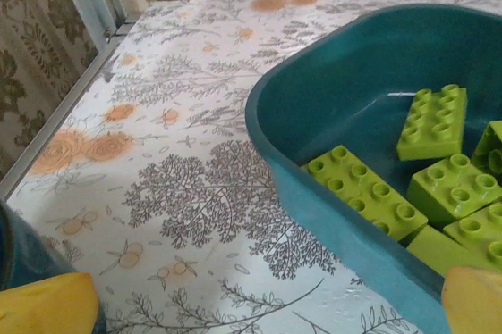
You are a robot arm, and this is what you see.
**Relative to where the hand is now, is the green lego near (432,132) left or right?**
right

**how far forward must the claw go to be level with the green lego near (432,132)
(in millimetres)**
roughly 109 millimetres

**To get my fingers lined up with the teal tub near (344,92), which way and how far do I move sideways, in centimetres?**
right: 5.0 centimetres

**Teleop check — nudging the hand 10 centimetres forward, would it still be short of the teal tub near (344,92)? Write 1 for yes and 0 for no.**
1

